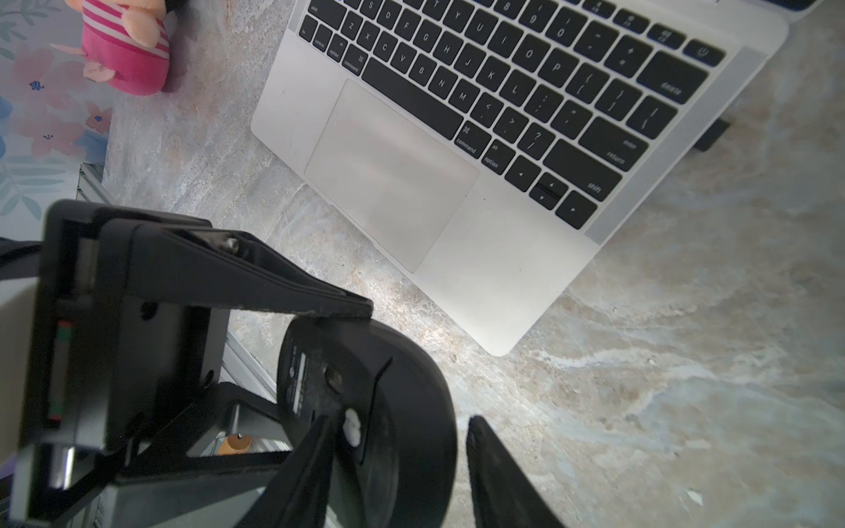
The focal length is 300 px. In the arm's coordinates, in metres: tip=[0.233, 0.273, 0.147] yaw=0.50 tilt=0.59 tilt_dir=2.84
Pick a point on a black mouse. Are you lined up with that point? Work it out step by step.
Black mouse: pixel (402, 388)
Where the gripper would land: (406, 432)
Gap right in the picture ≈ 0.003 m
Gap up in the picture ≈ 0.019 m
Picture right, in the arm's axes = (cos(yaw), sin(yaw)) = (cos(0.50), sin(0.50)) = (0.878, 0.479)
Picture up, in the arm's axes = (-sin(yaw), cos(yaw)) = (-0.479, 0.878)
Move = gap right × picture right + gap up × picture up = 0.003 × (0.878, 0.479) + 0.019 × (-0.479, 0.878) = (-0.006, 0.018) m
Target = tip + move = (0.233, 0.273) + (-0.006, 0.018) = (0.227, 0.291) m
Distance to move = √((-0.006)² + 0.018²) = 0.019 m
Lined up (within 0.02 m)? 0.019 < 0.02, so yes
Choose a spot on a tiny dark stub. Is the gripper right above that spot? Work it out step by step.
Tiny dark stub: pixel (710, 135)
Where the gripper would land: (406, 432)
Gap right in the picture ≈ 0.119 m
Gap up in the picture ≈ 0.114 m
Picture right, in the arm's axes = (cos(yaw), sin(yaw)) = (cos(0.50), sin(0.50)) = (0.878, 0.479)
Picture up, in the arm's axes = (-sin(yaw), cos(yaw)) = (-0.479, 0.878)
Move = gap right × picture right + gap up × picture up = 0.119 × (0.878, 0.479) + 0.114 × (-0.479, 0.878) = (0.050, 0.157) m
Target = tip + move = (0.233, 0.273) + (0.050, 0.157) = (0.283, 0.430) m
Distance to move = √(0.050² + 0.157²) = 0.165 m
Lined up (within 0.02 m)? 0.165 ≥ 0.02, so no
